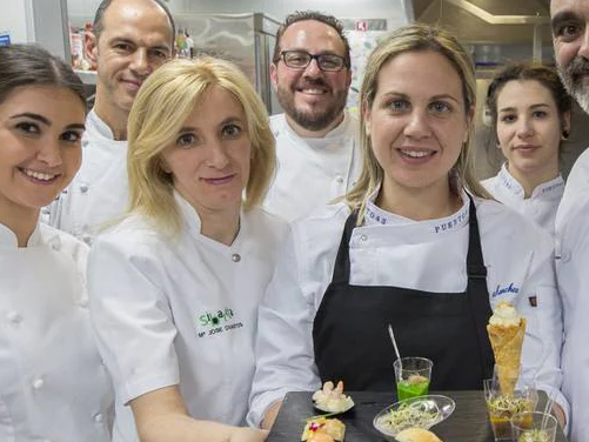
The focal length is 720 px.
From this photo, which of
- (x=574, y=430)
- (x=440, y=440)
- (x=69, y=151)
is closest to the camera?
(x=440, y=440)

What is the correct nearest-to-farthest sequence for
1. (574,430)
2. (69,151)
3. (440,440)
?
(440,440)
(574,430)
(69,151)

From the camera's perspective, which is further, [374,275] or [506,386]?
[374,275]

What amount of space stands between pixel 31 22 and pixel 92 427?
5.27 feet

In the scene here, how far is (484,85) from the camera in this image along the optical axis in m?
4.22

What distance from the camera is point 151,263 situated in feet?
5.85

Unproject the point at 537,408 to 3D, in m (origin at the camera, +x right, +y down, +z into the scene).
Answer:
(0.49, 0.38, 1.38)

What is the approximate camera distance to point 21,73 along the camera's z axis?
1.87 m

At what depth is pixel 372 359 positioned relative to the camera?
165cm

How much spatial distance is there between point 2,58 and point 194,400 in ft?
3.02

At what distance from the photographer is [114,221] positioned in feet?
6.40

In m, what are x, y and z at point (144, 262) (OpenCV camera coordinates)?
(-0.32, 0.10, 1.78)

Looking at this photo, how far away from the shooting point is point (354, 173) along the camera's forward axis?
10.2 feet

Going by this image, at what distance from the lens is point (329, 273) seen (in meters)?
1.74

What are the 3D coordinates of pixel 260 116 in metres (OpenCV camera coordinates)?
(-0.07, -0.27, 1.99)

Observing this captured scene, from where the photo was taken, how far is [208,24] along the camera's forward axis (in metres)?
5.75

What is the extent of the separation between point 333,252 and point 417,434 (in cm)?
58

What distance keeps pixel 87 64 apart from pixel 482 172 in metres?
3.39

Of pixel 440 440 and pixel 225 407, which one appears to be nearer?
pixel 440 440

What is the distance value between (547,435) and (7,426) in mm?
1254

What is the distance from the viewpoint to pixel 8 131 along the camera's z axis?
1.85 meters

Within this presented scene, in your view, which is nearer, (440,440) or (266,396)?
(440,440)

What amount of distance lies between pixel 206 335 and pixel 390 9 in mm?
6963
